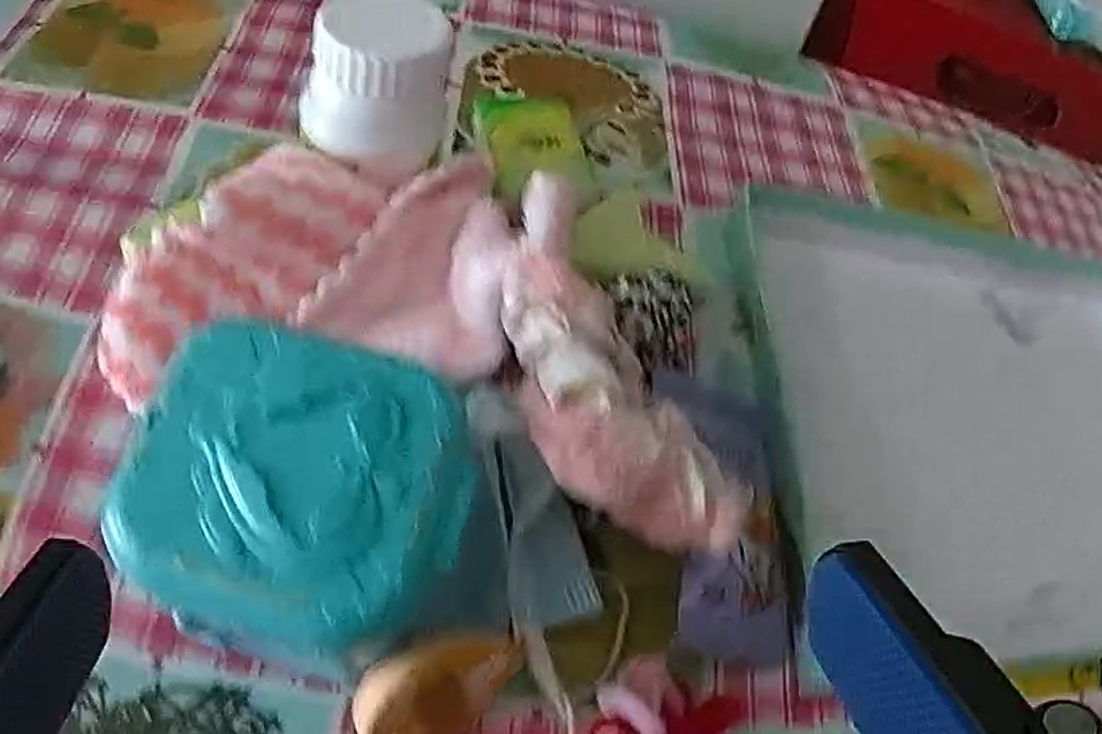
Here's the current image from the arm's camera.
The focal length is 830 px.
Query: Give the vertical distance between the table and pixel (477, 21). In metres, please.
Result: 0.00 metres
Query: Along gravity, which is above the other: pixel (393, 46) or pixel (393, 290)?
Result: Pixel (393, 46)
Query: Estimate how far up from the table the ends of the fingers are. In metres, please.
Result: 0.14 metres
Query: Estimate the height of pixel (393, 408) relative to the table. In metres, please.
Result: 0.08 metres
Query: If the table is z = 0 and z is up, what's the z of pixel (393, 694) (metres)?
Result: 0.04 metres
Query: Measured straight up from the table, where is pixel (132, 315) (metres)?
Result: 0.02 metres
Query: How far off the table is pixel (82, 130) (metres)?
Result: 0.00 metres
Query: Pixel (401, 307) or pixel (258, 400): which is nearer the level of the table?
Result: Pixel (401, 307)
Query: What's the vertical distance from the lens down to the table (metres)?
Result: 0.26 metres
